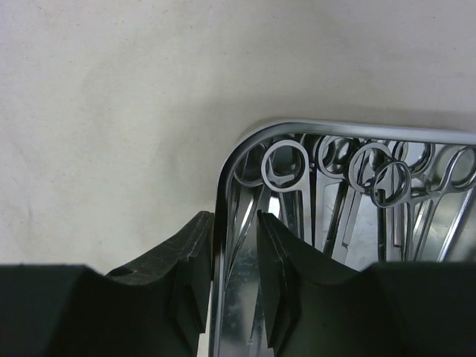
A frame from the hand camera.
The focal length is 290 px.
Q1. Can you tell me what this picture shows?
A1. A dark gripper reaches over the corner of a shiny metal tray holding several metal instruments with ring handles, on a plain pale surface.

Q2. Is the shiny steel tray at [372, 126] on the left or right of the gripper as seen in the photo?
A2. Right.

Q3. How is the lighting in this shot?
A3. It is rather dim and soft, and the gripper at the bottom looks almost black.

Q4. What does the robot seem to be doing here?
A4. It seems to be reaching in to handle the metal tray or the instruments in it.

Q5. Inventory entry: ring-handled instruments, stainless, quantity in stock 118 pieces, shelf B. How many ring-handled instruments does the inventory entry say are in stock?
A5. The entry lists 118 pieces in stock.

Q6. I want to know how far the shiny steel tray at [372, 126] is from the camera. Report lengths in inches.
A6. 5.9 in.

